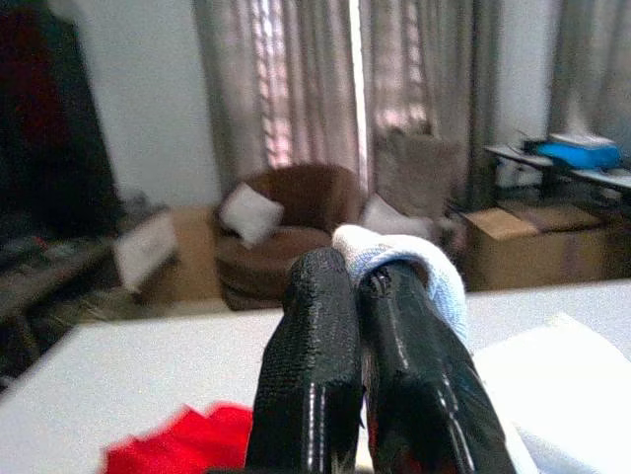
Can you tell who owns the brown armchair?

No, I can't tell who owns the armchair from a photo.

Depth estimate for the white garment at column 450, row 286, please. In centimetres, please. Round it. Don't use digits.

Eight centimetres

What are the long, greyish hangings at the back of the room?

They are curtains.

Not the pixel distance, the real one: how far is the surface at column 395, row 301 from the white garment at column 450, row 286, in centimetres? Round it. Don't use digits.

Two centimetres

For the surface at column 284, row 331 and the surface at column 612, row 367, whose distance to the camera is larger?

The surface at column 612, row 367

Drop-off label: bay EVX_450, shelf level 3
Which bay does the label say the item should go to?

The label says it should go to bay EVX_450.

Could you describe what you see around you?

My black gripper is over a white table, with a pale, soft-looking item at its fingers and something bright red and something white lying on the table. Behind the table is a room with a brown armchair, light cushions, cardboard boxes and long curtains. There is also a large dark screen-like shape on the left and a desk with a blue item on the right.

